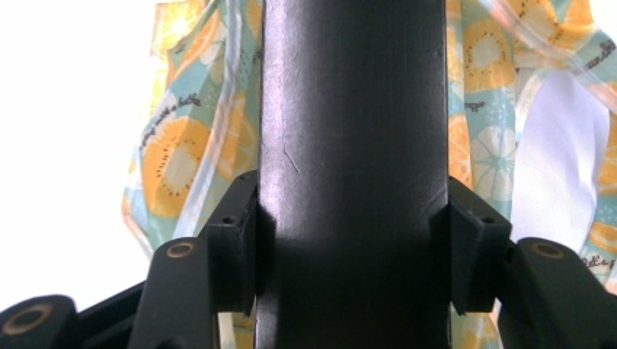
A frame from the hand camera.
depth margin the surface at [141, 269] over the box at [354, 146]: 6.0 inches
the surface at [278, 83] depth estimate: 3.2 inches
sensor-to-lemon-print bag at [182, 146] distance: 5.8 inches
depth to the surface at [438, 271]: 3.0 inches
direct distance the box at [354, 146]–the lemon-print bag at [182, 146]: 3.9 inches
the surface at [520, 44] or the surface at [210, 179] farther away: The surface at [520, 44]
camera-to-surface at [616, 140] distance: 6.6 inches
